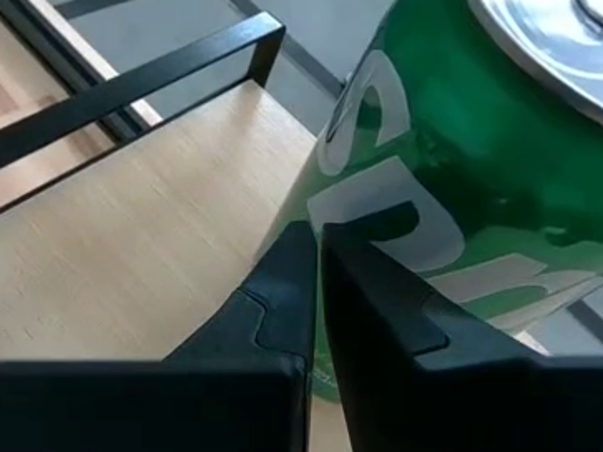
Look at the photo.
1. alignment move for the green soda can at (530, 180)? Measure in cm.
right: 2.9 centimeters; up: 2.3 centimeters
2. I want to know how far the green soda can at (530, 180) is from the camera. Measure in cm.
8.4 centimeters
